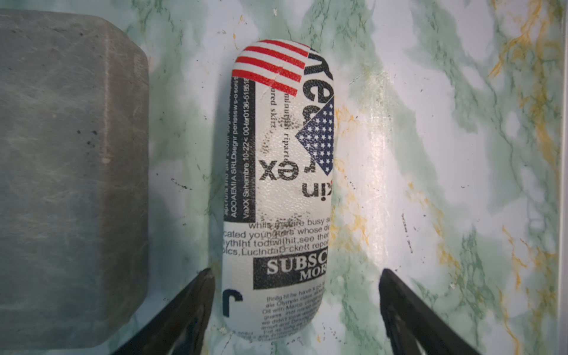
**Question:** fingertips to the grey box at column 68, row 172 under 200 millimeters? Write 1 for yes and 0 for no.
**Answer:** 1

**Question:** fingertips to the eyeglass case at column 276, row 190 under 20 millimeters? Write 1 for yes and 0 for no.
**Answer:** 0

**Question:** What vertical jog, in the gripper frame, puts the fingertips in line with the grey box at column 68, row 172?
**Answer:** 41 millimeters up

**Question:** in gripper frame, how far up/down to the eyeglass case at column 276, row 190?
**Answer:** 31 millimeters up

